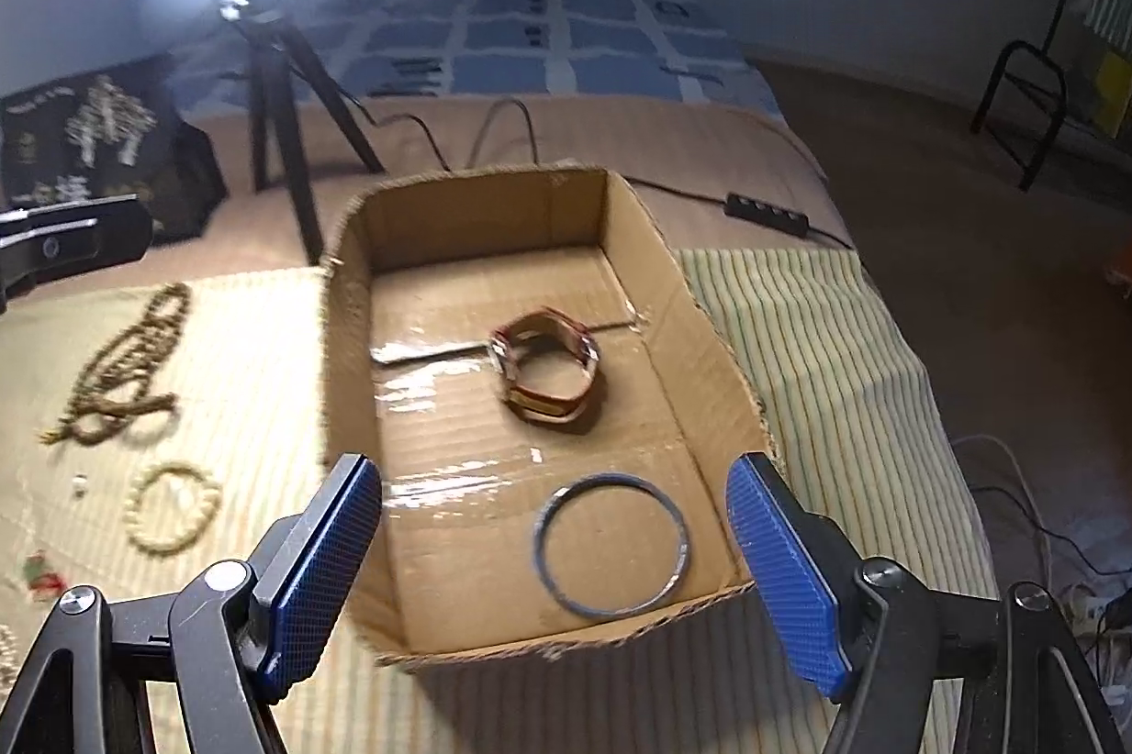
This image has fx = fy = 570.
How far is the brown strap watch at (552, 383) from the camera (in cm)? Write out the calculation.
True size ~ 6.4 cm
Opposite edges: (532, 312), (564, 424)
Size in the image = sqrt((564 - 532)**2 + (424 - 312)**2) = 116 px
Depth = focal length * true size / size in the image = 570 * 6.4 / 116 = 31.4 cm
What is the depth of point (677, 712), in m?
0.194
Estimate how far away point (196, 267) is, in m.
0.368
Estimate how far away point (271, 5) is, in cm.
29.3
